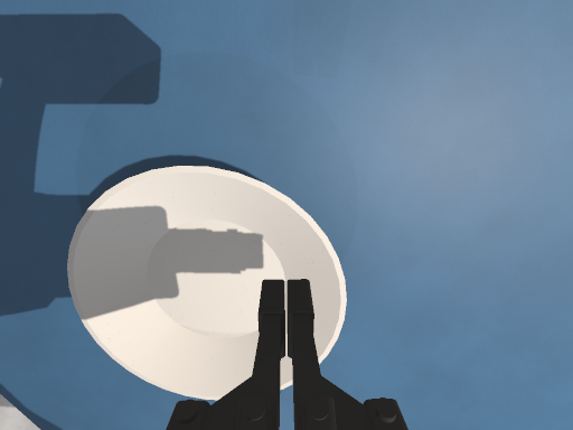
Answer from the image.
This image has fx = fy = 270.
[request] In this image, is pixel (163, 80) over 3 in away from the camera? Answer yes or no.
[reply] Yes
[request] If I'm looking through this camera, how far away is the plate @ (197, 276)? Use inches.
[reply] Approx. 6 in
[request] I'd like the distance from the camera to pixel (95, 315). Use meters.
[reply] Approx. 0.16 m
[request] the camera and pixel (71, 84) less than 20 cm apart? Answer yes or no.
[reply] Yes
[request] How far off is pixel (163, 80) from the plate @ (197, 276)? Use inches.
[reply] Approx. 4 in
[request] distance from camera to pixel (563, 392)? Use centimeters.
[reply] Approx. 19 cm
